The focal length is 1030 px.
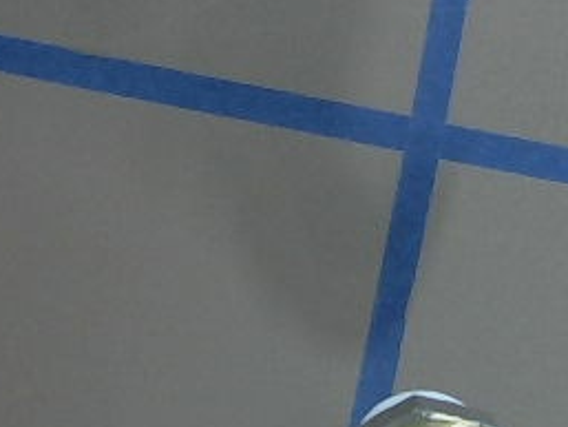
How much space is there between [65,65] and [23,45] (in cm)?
1.3

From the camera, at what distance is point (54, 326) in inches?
11.62

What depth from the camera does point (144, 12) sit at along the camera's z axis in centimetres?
28.5

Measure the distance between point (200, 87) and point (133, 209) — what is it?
38 mm

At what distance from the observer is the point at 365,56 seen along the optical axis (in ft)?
0.927

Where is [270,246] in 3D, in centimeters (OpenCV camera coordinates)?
(-0.3, 0.9, 28.9)

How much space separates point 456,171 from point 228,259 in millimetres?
68

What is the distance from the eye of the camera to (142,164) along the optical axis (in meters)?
0.289

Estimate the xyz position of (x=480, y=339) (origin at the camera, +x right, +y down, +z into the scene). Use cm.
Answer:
(5.5, 3.5, 28.8)

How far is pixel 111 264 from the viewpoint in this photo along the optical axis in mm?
293

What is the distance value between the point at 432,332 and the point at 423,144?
53 millimetres

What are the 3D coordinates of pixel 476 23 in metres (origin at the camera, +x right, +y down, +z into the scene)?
(0.053, -0.053, 0.280)

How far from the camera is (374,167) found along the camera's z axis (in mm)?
285

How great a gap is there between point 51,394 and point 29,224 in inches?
1.87

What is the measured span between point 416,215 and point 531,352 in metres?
0.051

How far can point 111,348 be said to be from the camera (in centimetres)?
29.5

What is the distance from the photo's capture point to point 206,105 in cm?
28.7

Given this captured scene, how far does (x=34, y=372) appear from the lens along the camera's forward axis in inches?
11.69
